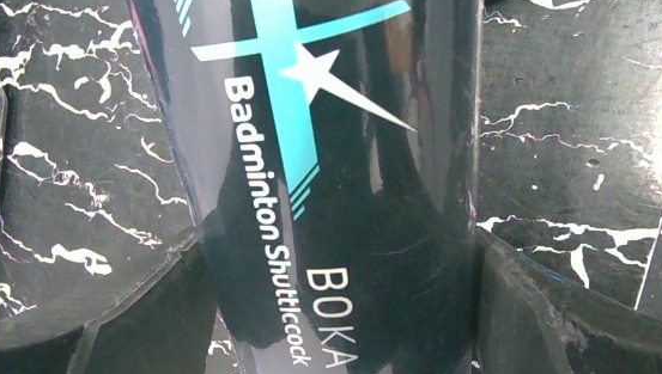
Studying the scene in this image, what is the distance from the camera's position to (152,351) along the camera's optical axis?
0.327ft

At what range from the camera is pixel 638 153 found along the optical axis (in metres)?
0.21

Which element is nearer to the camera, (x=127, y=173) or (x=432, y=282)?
(x=432, y=282)

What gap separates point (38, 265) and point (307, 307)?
0.31m

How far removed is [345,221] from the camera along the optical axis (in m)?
0.09

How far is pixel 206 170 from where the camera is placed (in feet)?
0.30

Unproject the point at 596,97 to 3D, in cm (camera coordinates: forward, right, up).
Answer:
(21.6, 11.4, 3.8)

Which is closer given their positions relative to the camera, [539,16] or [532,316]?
[532,316]

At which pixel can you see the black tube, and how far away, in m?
[332,120], 0.081 m

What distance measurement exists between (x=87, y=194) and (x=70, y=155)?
28 mm

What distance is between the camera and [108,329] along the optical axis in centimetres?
8.1

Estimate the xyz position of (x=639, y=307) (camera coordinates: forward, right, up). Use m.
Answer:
(0.214, 0.131, -0.051)

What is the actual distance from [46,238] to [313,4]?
0.33 meters

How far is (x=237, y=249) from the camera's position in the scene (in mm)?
99

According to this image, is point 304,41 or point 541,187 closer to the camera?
point 304,41

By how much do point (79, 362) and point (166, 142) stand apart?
0.24 meters

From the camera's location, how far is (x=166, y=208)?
12.05 inches

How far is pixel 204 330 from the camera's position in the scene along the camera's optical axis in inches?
5.29
